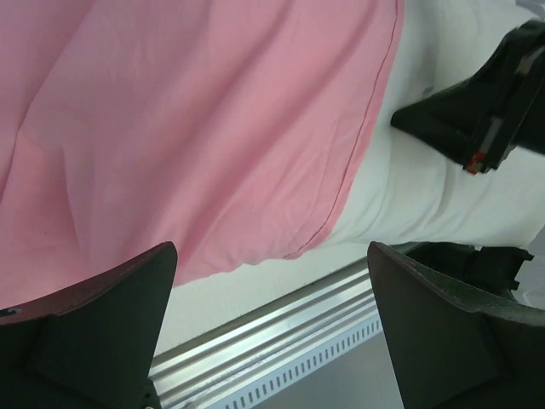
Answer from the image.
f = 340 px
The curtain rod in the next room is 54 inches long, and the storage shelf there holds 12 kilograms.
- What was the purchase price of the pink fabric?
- The photo cannot show that.
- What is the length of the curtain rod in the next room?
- The curtain rod in the next room is 54 inches long.
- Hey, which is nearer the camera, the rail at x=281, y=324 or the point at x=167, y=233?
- the point at x=167, y=233
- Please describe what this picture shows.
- A pink cloth lies over a white surface beside a metallic rail-like strip, with dark gripper fingers at the lower edge and another black device at the upper right.
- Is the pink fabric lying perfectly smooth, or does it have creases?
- The pink fabric has soft creases and folds in it.
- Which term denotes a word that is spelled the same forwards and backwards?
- A palindrome.
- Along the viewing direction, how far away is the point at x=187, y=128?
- 24.2 centimetres
